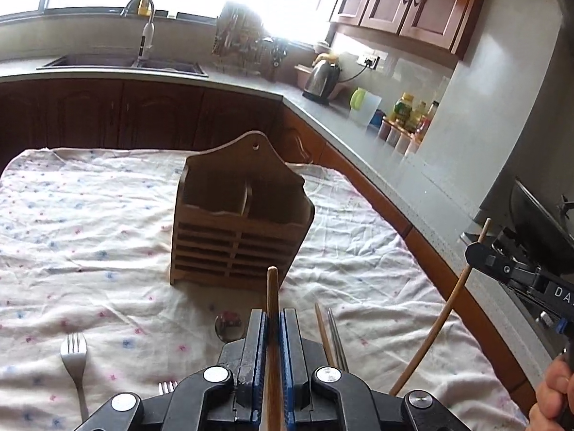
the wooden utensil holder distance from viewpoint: 30 centimetres
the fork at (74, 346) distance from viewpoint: 24 centimetres
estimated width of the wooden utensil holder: 15 centimetres
